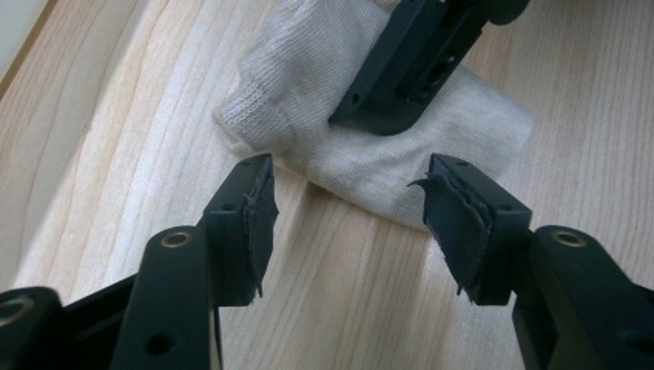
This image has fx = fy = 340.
> Between the point at (384, 130) and the point at (165, 124), which is further from where the shot was taken?
point at (165, 124)
> Next, the distance between the point at (298, 278) and the point at (54, 285). Answer in metres.
0.088
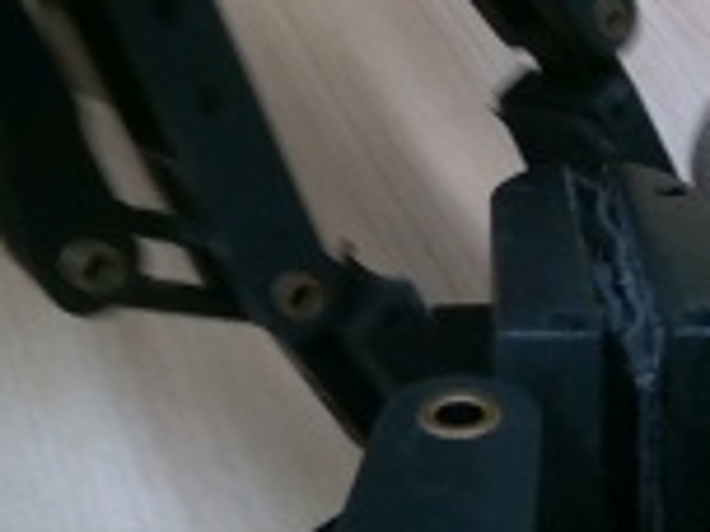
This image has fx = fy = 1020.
> Between the point at (63, 128) and the point at (362, 137), which is further from where the shot was taken?
point at (362, 137)
> Next, the distance between the point at (231, 483) and the point at (35, 189). Answer in metres.
0.081
